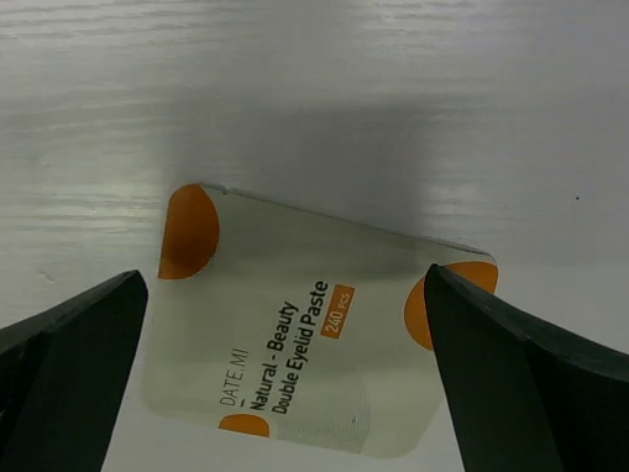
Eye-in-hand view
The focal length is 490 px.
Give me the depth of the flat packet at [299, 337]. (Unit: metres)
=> 0.181 m from the camera.
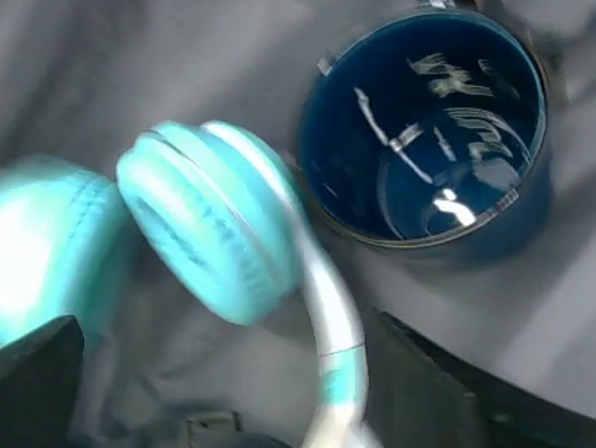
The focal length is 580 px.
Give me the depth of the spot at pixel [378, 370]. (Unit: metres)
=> 0.138 m from the camera.
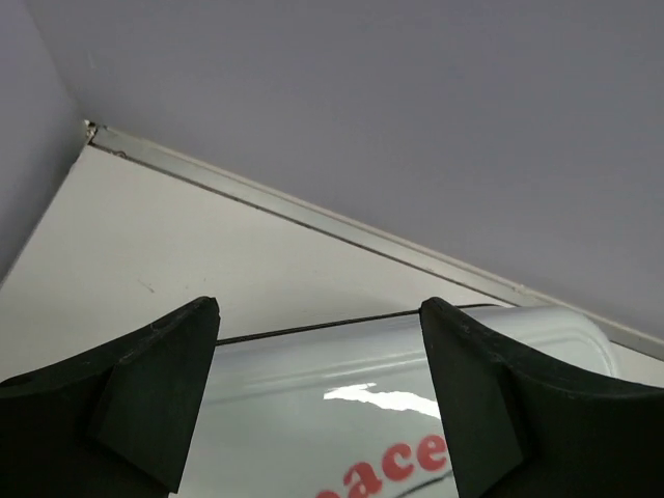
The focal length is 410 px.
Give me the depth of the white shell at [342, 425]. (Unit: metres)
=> 0.247 m from the camera.
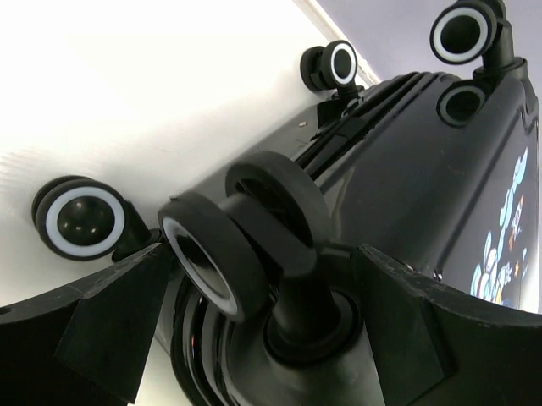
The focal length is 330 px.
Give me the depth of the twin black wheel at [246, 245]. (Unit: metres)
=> 0.119 m from the camera.
